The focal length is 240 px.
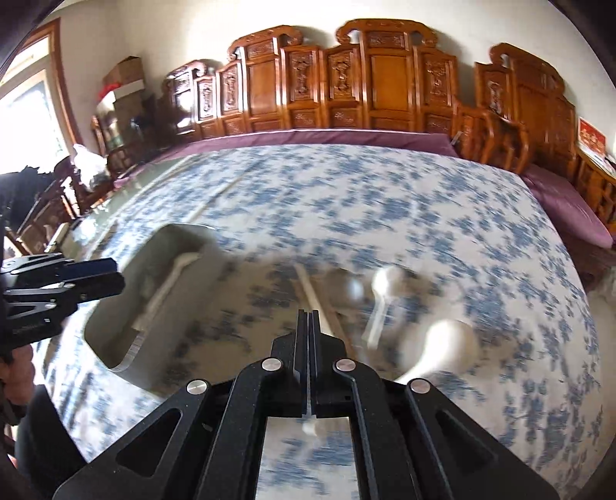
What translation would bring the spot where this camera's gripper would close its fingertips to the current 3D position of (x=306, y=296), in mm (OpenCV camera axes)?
(-2, 3, 125)

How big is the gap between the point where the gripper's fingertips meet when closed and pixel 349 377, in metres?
0.06

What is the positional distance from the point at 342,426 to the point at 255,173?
0.50 m

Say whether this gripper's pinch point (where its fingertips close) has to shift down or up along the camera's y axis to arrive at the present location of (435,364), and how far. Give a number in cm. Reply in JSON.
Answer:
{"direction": "down", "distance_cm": 5.1}

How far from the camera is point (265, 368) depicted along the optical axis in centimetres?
7.6

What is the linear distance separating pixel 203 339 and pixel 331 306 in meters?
0.14

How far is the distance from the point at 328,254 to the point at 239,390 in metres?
0.24

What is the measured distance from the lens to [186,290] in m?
0.23

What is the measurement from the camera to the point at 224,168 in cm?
56.8

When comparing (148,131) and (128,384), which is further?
(148,131)

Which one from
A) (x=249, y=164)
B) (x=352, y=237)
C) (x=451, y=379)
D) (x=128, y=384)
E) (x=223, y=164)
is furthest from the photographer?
(x=223, y=164)

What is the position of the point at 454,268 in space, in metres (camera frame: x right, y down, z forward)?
(0.180, 0.011, 0.250)

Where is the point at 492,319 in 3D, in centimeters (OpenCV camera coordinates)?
(20.2, 6.5, 19.3)

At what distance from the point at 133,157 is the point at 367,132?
66.30 inches

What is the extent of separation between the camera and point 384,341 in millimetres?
205

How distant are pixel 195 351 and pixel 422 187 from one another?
434mm

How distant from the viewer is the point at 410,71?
0.79 meters

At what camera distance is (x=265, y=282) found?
0.28m

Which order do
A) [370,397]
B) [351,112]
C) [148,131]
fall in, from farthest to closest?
[148,131] → [351,112] → [370,397]

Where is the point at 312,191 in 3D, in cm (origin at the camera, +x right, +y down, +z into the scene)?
(1.0, -12.1, 41.0)

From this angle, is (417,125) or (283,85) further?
(283,85)

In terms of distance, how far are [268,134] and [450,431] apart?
4.419ft

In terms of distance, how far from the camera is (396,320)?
0.714 feet

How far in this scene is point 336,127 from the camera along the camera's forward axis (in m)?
1.10

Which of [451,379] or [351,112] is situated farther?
[351,112]

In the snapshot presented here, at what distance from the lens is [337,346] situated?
0.09 metres

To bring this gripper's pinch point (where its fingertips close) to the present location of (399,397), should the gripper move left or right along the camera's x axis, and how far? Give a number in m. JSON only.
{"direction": "right", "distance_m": 0.030}
